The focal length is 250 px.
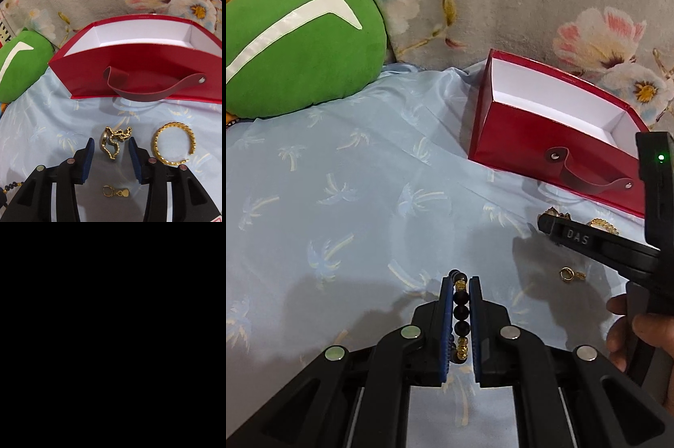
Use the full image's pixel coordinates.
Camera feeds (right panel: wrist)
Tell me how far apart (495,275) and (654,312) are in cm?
13.4

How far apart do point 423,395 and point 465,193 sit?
0.194 m

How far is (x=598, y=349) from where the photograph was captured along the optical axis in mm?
177

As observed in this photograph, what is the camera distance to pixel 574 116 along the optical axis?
0.459 metres

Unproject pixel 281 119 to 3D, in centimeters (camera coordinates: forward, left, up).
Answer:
(29.2, 26.0, 15.6)

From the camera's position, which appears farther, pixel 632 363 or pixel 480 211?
pixel 480 211

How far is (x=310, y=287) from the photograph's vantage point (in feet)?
0.542

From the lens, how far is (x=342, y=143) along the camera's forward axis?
279mm

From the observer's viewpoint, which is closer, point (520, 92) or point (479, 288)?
point (479, 288)

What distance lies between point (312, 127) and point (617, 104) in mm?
579

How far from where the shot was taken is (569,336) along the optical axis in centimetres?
18.2

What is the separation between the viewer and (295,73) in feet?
0.891

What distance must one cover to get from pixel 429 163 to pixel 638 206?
1.093 ft

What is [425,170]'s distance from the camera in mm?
273

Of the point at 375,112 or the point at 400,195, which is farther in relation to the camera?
the point at 375,112

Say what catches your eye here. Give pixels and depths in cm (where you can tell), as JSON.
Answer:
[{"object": "beaded bracelet", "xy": [461, 315]}, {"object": "sheet", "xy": [299, 208], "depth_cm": 20.8}, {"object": "green cushion", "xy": [295, 46], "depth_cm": 24.9}]

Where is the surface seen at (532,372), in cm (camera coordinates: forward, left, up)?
(5.5, -2.1, -4.0)

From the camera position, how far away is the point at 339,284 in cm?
17.4
